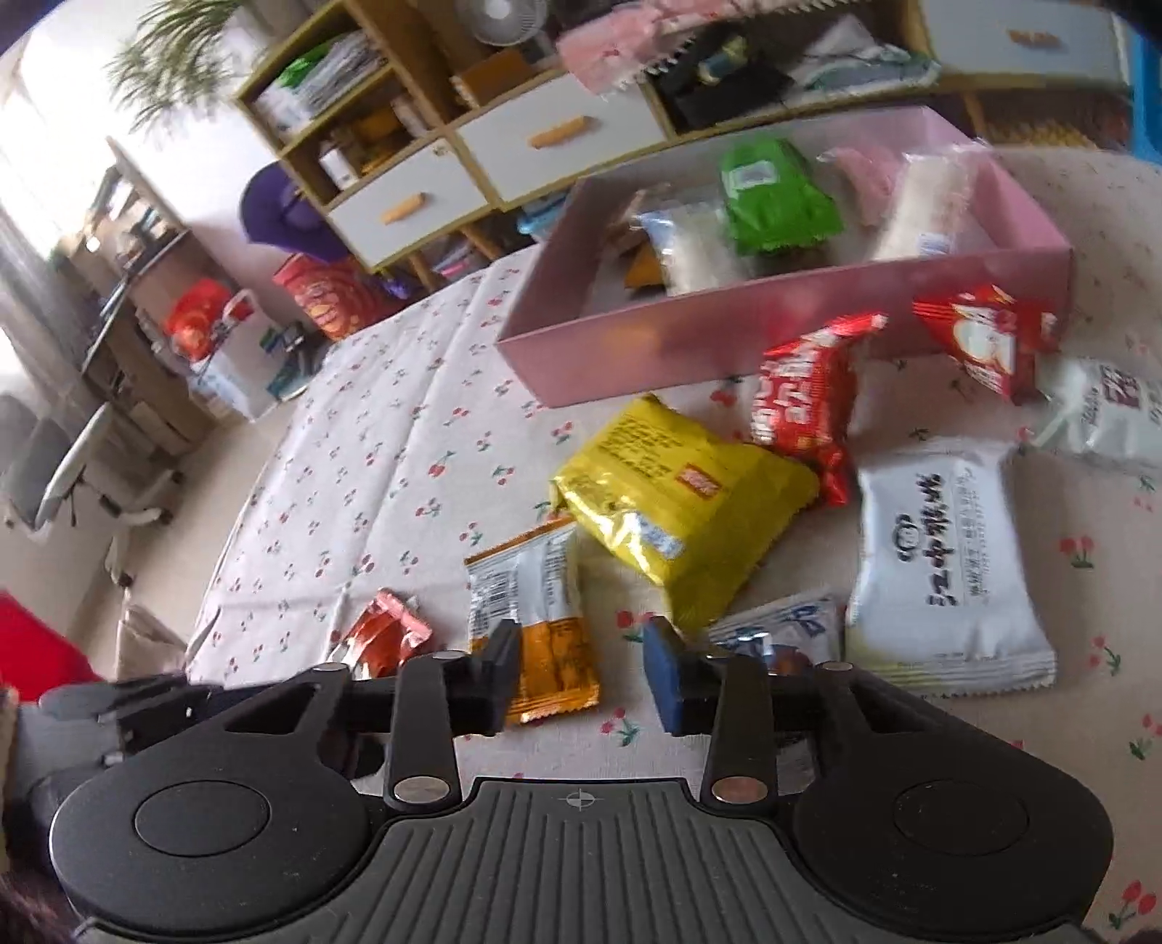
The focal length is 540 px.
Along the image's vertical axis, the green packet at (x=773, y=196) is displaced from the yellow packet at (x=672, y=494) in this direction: up.
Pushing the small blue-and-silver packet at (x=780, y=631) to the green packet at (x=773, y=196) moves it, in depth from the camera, farther
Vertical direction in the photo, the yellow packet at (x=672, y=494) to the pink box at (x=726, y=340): up.
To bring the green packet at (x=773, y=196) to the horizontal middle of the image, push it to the left.
